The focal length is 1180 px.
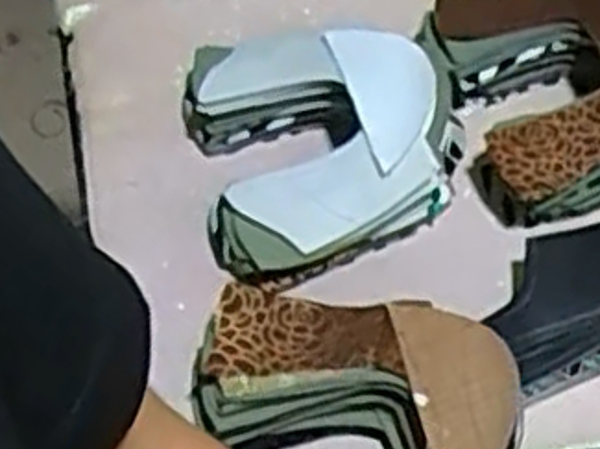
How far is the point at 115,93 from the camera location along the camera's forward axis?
2.498ft

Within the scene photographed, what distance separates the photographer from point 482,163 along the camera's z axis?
740 mm

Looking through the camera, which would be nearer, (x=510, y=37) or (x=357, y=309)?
(x=357, y=309)

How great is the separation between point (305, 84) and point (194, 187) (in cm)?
10.0

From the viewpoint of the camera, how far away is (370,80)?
27.20 inches

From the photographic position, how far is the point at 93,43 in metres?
0.783

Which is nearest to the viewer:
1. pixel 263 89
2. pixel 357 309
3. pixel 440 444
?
pixel 440 444

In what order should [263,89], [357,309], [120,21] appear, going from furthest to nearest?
[120,21], [263,89], [357,309]

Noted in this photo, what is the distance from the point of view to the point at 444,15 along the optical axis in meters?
0.766

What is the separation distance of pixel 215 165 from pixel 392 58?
0.132m

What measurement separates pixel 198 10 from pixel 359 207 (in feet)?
0.685

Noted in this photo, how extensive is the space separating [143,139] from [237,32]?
94 millimetres

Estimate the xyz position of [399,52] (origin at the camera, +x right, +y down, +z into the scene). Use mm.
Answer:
(59, -102, 695)

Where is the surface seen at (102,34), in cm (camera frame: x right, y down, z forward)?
(-13.2, -12.7, 78.5)

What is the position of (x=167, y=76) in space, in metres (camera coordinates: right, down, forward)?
(-0.086, -0.095, 0.760)

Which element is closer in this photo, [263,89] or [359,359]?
[359,359]

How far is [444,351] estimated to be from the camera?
596 millimetres

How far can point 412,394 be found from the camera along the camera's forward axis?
588 mm

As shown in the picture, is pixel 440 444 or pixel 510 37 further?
pixel 510 37

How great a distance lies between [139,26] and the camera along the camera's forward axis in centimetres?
78.6

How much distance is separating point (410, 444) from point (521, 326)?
0.103m

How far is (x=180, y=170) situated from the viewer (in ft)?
2.438

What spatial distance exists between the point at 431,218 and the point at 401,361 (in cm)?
13.5
